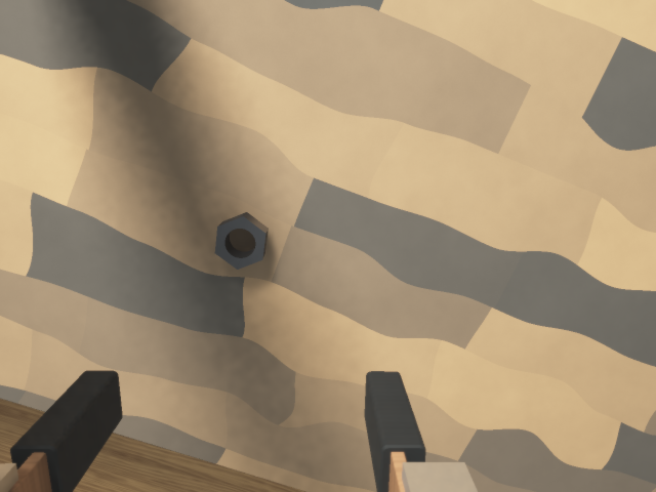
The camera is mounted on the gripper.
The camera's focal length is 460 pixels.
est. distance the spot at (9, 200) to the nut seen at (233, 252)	7.3 inches.
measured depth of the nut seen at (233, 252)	14.9 inches.
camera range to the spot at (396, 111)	14.4 inches.
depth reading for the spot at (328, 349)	16.4 inches.
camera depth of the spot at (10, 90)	14.0 inches.
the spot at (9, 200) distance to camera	14.8 inches.
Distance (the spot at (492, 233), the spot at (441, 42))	6.3 inches.
